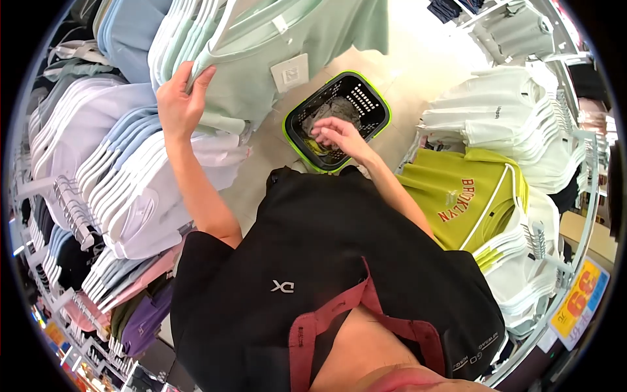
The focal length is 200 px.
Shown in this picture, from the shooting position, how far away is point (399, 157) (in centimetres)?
150.9

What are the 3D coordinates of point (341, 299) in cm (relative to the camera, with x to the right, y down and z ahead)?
(2.2, 10.0, 16.8)

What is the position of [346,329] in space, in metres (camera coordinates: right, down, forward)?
(0.027, 0.133, 0.162)

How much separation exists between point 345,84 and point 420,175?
2.549ft

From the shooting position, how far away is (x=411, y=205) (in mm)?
406

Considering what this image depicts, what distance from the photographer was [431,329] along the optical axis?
124mm

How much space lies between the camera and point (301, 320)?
0.444ft

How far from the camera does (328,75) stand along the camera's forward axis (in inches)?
59.67

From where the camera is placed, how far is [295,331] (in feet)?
0.42

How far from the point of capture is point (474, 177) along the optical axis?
0.63m

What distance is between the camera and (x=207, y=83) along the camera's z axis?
0.651 ft

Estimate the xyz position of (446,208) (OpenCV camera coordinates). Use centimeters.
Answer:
(51.7, 6.5, 68.7)

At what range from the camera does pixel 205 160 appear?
0.49 metres

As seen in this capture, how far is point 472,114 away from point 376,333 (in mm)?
1035

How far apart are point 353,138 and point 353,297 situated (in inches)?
13.11

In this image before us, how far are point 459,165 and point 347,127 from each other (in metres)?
0.65

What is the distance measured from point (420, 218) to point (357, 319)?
29.9cm
